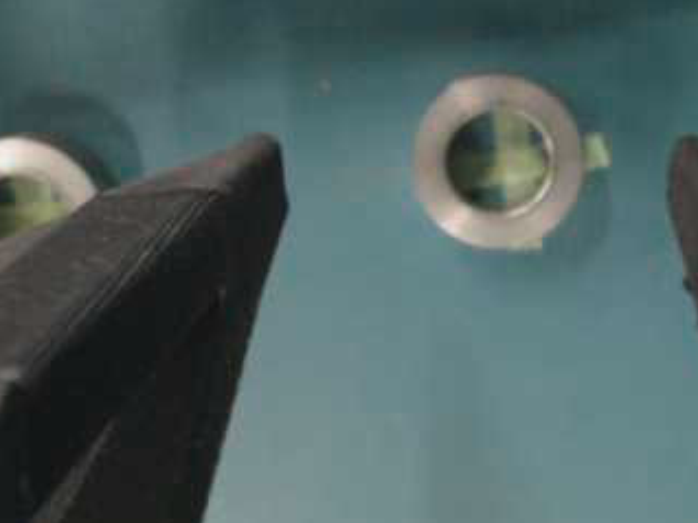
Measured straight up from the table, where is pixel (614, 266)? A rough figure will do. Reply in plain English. It's 0 cm up.
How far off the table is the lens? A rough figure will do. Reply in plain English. It's 21 cm up.
